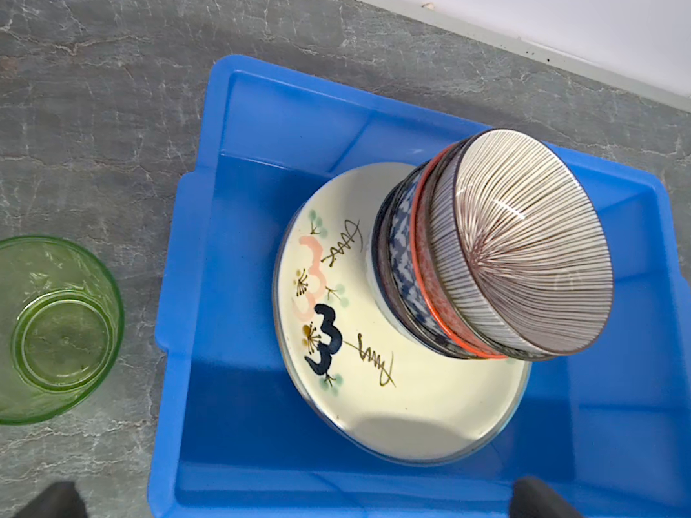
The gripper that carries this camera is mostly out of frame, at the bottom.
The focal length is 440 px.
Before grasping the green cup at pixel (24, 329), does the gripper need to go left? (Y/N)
Y
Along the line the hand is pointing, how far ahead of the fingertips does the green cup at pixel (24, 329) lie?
6.9 in
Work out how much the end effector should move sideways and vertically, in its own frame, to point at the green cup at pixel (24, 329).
left: 6.6 in and down: 3.0 in
